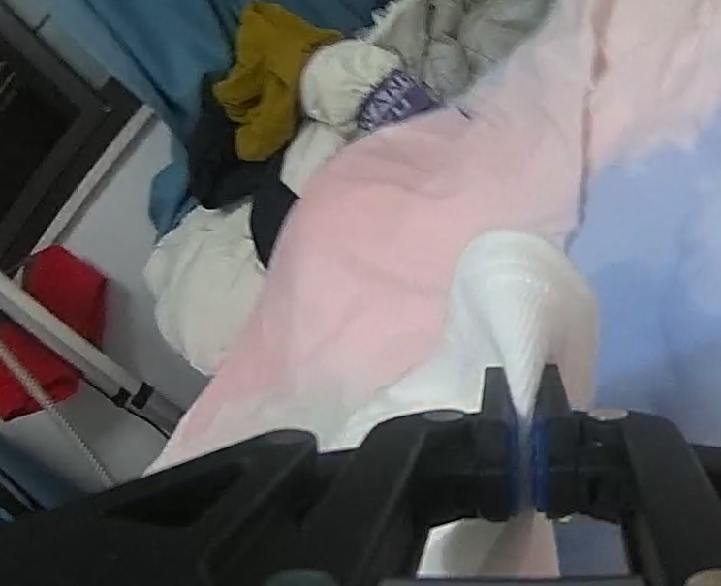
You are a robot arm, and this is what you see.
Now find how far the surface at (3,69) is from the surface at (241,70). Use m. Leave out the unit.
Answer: 0.83
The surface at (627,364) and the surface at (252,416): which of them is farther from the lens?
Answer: surface at (252,416)
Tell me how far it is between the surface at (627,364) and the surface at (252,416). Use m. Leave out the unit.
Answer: 0.31
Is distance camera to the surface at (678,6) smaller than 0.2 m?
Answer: no
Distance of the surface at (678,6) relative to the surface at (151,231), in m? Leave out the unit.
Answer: 1.41
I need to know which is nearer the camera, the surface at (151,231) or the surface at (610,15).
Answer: surface at (610,15)
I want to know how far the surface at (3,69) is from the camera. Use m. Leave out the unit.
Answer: 1.65
